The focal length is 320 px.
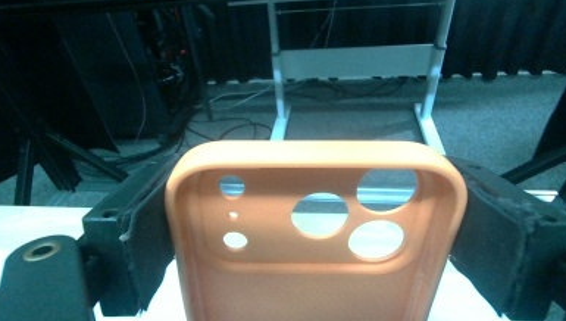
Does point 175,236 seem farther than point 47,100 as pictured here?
No

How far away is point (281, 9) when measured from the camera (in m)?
1.750

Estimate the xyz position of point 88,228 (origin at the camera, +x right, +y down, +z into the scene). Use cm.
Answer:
(-3.9, 1.4, 6.4)

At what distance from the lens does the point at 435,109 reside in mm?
1757

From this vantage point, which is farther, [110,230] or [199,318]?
[199,318]

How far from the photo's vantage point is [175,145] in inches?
66.85

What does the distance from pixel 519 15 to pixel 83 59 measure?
7.164 ft

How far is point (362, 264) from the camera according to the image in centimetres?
9.4

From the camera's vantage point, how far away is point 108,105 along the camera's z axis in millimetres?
1439

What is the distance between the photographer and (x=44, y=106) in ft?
4.228

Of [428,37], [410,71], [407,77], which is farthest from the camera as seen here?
[407,77]

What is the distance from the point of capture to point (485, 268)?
0.251ft

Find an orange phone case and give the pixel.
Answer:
(316,237)

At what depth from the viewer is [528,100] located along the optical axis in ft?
5.736

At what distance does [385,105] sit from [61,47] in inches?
61.57

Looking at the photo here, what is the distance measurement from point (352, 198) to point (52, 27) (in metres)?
1.356

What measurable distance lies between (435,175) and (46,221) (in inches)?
22.29

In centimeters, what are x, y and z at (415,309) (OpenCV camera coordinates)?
(4.0, 4.5, 9.8)
